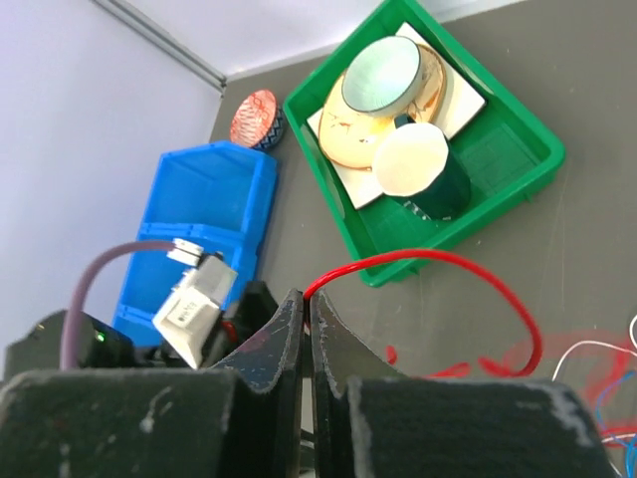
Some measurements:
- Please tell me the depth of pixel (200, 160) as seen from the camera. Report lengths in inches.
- ~28.4 inches.
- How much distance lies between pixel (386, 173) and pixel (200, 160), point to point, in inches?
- ~16.9 inches.
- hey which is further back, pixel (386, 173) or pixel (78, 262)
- Pixel (78, 262).
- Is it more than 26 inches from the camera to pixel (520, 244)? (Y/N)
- N.
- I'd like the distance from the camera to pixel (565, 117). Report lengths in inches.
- ~16.9 inches.
